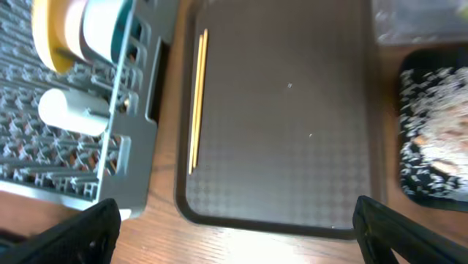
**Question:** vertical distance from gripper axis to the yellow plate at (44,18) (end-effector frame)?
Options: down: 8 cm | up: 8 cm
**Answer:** up: 8 cm

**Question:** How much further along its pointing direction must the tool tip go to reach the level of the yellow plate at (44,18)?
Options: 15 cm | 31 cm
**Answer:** 31 cm

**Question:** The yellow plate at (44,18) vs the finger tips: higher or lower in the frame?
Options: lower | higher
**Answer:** higher

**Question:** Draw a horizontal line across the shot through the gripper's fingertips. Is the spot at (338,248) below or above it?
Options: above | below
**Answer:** below

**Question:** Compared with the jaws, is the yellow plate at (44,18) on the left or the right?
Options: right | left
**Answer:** left

